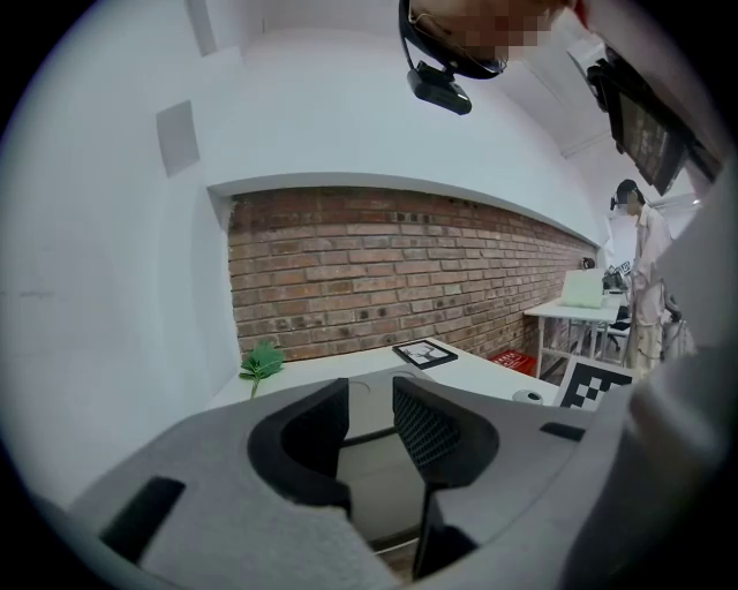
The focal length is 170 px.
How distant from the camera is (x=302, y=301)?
0.635m

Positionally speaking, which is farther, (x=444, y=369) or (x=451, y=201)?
(x=451, y=201)

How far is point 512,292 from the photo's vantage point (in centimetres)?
94.9

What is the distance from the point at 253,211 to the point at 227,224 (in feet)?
0.376

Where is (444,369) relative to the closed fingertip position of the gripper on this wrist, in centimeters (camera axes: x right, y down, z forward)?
(21.0, 16.4, 34.8)

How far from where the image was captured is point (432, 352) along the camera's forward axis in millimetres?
576

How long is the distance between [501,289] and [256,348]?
4.154ft

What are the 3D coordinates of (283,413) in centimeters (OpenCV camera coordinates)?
(-3.4, 4.7, 5.7)

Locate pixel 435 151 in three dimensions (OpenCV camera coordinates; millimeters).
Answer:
(295, -641, 619)

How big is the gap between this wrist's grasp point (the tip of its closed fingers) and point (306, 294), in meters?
0.586

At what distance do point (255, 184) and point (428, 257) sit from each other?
0.769 meters

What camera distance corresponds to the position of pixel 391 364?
54.1cm

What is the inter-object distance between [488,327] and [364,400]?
2.996 feet

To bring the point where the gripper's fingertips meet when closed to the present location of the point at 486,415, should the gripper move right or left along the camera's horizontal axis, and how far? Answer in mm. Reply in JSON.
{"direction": "right", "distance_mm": 35}

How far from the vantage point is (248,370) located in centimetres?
48.1

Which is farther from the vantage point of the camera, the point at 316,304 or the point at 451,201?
the point at 451,201

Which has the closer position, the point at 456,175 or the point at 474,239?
the point at 456,175

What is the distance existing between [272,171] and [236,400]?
698 millimetres

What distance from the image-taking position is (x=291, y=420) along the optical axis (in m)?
0.053

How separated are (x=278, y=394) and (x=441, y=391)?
0.259 feet

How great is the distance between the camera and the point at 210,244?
1.492 ft

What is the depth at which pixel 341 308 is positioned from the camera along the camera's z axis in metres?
0.674

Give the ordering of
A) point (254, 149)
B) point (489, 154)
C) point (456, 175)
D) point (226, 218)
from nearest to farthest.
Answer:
point (254, 149) < point (226, 218) < point (456, 175) < point (489, 154)

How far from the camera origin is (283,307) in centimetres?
61.4

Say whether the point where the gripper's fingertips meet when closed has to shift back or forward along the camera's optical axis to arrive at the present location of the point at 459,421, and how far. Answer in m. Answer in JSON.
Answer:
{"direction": "back", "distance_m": 0.060}

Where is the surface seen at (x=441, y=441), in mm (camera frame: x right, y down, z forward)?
(29, 60, 55)

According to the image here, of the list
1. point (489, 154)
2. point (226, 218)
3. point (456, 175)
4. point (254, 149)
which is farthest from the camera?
point (489, 154)
